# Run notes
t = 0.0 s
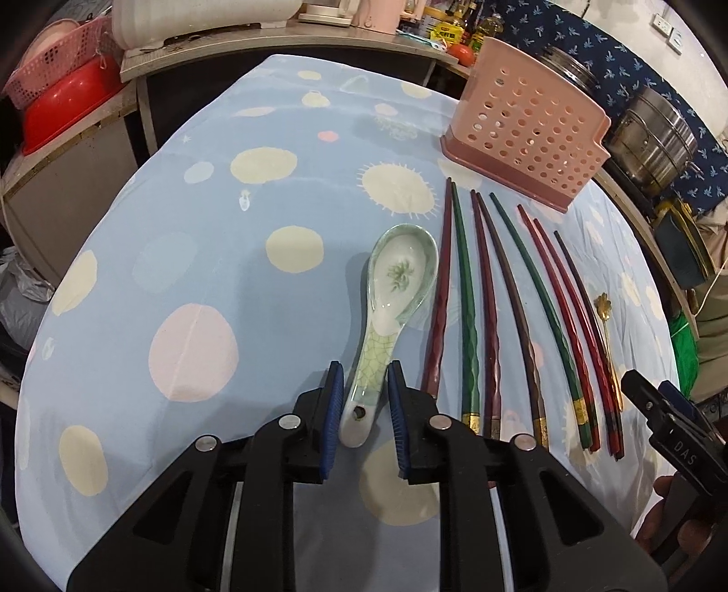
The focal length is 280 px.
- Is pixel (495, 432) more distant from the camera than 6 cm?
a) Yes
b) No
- a)
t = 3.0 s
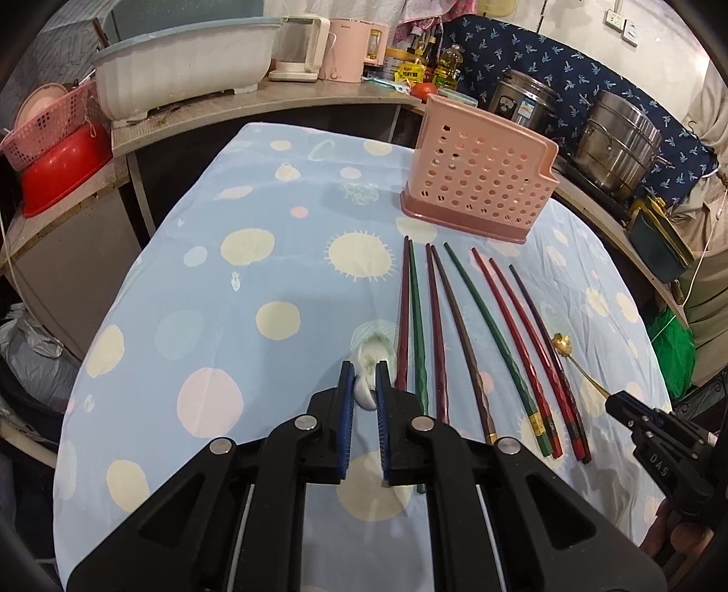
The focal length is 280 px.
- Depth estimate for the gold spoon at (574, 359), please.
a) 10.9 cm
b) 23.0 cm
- b)
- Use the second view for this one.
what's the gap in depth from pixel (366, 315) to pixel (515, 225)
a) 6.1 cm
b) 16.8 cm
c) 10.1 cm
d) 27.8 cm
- c)
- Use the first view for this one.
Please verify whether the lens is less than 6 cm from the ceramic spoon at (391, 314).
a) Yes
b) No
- b)
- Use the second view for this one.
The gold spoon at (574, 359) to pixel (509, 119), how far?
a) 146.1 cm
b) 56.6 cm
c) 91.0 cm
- c)
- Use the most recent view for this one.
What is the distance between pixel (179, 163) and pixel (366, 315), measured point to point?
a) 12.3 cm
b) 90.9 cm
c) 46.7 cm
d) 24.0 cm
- c)
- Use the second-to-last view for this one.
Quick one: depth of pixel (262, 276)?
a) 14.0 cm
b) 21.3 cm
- a)
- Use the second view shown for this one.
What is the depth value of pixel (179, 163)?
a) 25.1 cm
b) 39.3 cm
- b)
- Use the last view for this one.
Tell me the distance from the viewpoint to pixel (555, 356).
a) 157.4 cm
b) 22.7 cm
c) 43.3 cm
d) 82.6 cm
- b)
